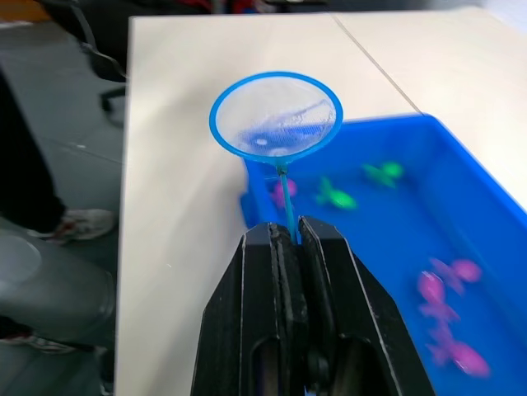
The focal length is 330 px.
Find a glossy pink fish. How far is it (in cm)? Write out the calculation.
Location: (431, 286)
Opposite edges: (421, 273), (442, 320)
Span in the image = sqrt((442 - 421)^2 + (320 - 273)^2) = 51 px
Real span: about 3.7 cm
Distance = focal length * real span / span in the image = 330 * 3.7 / 51 = 23.9 cm
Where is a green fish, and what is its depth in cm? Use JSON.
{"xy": [332, 195], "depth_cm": 29.8}
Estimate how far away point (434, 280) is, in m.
0.248
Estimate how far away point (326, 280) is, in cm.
6.5
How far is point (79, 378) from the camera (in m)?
0.811
